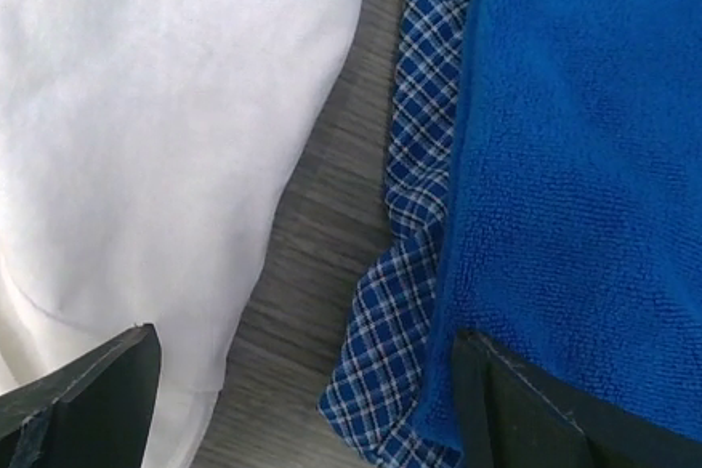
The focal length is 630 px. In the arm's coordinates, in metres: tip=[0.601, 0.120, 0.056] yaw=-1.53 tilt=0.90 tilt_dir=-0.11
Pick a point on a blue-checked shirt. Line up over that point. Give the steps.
Blue-checked shirt: at (404, 338)
Spot straight below the gripper: (288, 337)
Offset right in the picture ≈ 0.026 m
Offset up in the picture ≈ 0.002 m
Picture right, in the arm's axes = (cos(yaw), sin(yaw)) = (cos(-1.53), sin(-1.53)) = (0.041, -0.999)
Picture up, in the arm's axes = (-sin(yaw), cos(yaw)) = (0.999, 0.041)
Move = offset right * picture right + offset up * picture up = 0.026 * (0.041, -0.999) + 0.002 * (0.999, 0.041) = (0.003, -0.026) m
Target = tip + move = (0.601, 0.120) + (0.003, -0.026) = (0.604, 0.094) m
Length of the move = sqrt(0.003^2 + (-0.026)^2) = 0.026 m
Lined up before moving (within 0.02 m)? 0.026 >= 0.02, so no
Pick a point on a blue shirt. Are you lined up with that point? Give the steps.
Blue shirt: at (653, 164)
Spot straight below the gripper: (288, 337)
Offset right in the picture ≈ 0.080 m
Offset up in the picture ≈ 0.044 m
Picture right, in the arm's axes = (cos(yaw), sin(yaw)) = (cos(-1.53), sin(-1.53)) = (0.041, -0.999)
Picture up, in the arm's axes = (-sin(yaw), cos(yaw)) = (0.999, 0.041)
Move = offset right * picture right + offset up * picture up = 0.080 * (0.041, -0.999) + 0.044 * (0.999, 0.041) = (0.047, -0.078) m
Target = tip + move = (0.601, 0.120) + (0.047, -0.078) = (0.648, 0.042) m
Length of the move = sqrt(0.047^2 + (-0.078)^2) = 0.091 m
Lined up (within 0.02 m)? 0.091 >= 0.02, so no
